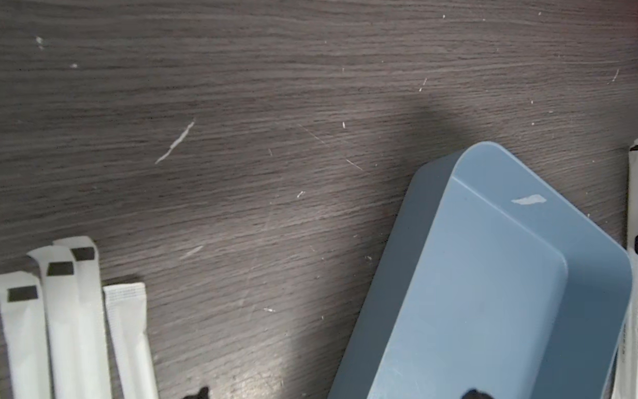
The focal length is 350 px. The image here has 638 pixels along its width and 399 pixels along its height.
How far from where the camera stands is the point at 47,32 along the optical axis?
137 mm

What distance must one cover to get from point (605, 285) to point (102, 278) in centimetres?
31.2

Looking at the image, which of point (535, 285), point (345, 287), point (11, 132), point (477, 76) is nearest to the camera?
point (11, 132)

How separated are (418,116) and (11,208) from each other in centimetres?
19.5

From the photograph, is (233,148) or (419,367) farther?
(419,367)

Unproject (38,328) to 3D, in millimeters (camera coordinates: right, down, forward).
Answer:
(-108, 47, 133)

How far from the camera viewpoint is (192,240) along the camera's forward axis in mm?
157

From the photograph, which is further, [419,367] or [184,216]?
[419,367]

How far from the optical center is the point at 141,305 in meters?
0.147

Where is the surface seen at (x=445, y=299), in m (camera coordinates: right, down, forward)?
(0.078, 0.058, 0.208)

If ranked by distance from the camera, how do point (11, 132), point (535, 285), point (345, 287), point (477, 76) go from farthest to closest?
point (535, 285) > point (477, 76) > point (345, 287) > point (11, 132)

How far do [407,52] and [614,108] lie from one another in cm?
21.3

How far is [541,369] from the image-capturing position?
0.819 ft

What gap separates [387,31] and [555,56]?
14.8 cm

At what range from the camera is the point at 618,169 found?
0.963 feet

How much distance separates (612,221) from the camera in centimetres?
29.2

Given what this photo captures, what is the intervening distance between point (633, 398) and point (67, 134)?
0.461m

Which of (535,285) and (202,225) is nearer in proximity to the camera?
(202,225)

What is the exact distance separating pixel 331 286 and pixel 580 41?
0.861ft

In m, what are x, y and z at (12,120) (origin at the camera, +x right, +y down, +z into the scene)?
(-0.113, -0.027, 0.132)

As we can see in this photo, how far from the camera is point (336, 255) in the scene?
18.6 cm

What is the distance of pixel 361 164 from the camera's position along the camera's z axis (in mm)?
192

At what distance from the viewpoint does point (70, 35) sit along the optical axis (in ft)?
0.457
